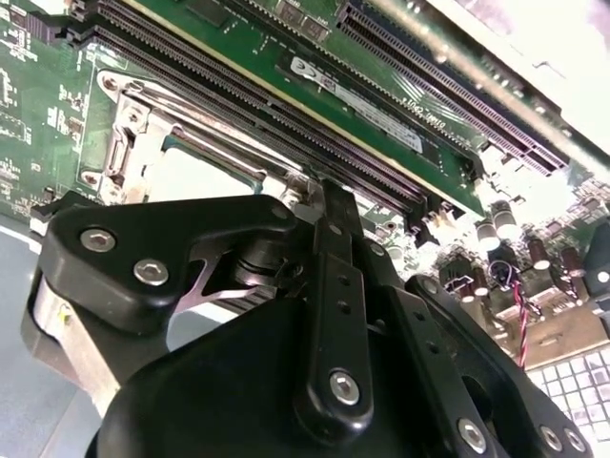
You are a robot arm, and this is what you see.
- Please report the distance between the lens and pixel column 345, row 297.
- 3.3 in.
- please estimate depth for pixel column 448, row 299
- 4.5 in.
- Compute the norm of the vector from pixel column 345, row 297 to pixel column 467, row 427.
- 1.3 in.
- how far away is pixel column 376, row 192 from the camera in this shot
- 5.9 in.
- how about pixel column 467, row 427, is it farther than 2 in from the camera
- Yes.
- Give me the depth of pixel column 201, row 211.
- 3.8 in.
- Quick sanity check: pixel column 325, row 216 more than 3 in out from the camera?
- Yes.
